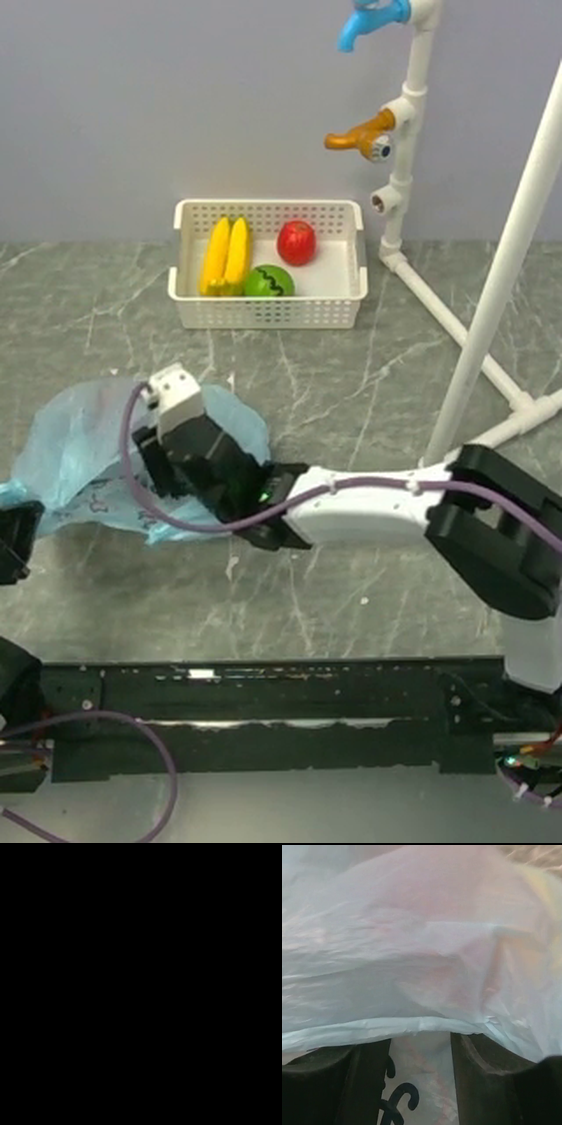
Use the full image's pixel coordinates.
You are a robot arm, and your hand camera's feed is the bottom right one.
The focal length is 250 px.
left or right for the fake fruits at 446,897 Compared with the jaws, the fake fruits at 446,897 is off to the right.
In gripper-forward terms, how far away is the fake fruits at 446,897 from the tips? The remaining forward travel before the fingers are even with the fake fruits at 446,897 is 4.3 inches.
